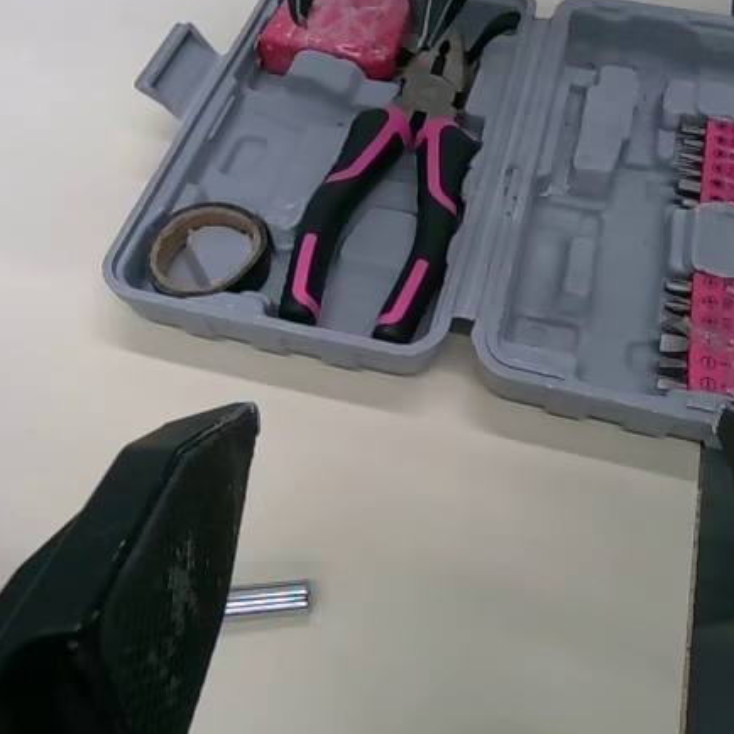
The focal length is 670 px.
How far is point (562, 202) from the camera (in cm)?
25.0
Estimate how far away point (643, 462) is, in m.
0.210
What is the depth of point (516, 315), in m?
0.226
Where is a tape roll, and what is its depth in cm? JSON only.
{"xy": [186, 222], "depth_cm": 24.0}
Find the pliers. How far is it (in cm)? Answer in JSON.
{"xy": [438, 75], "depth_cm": 27.6}
